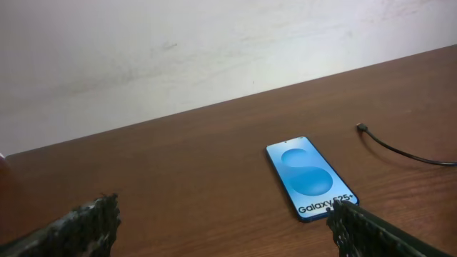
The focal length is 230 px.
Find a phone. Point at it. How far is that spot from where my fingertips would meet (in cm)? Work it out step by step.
Where the fingertips would meet: at (226, 210), depth: about 9.5 cm
Phone: at (316, 188), depth: about 30.5 cm
Forward = object depth - fingertip depth = 30.5 - 9.5 = 21.0 cm
Right of the fingertips: about 11.7 cm
Down from the fingertips: about 4.5 cm
Distance = sqrt(forward^2 + right^2 + down^2) = sqrt(21.0^2 + 11.7^2 + 4.5^2) = 24.5 cm
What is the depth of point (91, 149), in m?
0.547
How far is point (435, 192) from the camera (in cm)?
26.9
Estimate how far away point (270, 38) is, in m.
0.570
